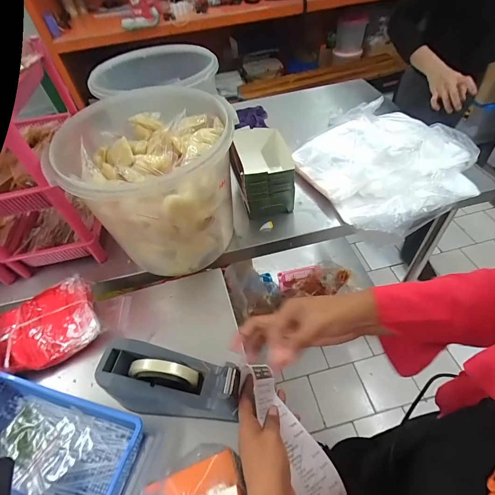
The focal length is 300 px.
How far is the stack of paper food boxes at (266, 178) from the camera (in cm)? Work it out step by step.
Endpoints: (246, 127), (276, 215)
True size ≈ 21.6 cm
Size in the image = √((276 - 246)² + (215 - 127)²) = 93 px
Distance from the camera = focal length × true size / size in the image = 300 × 21.6 / 93 = 69.7 cm
